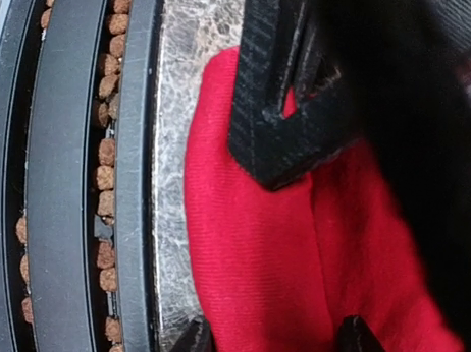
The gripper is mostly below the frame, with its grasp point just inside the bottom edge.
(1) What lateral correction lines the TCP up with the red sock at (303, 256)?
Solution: 0.006m to the right
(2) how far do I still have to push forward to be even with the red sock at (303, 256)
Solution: ~0.015m
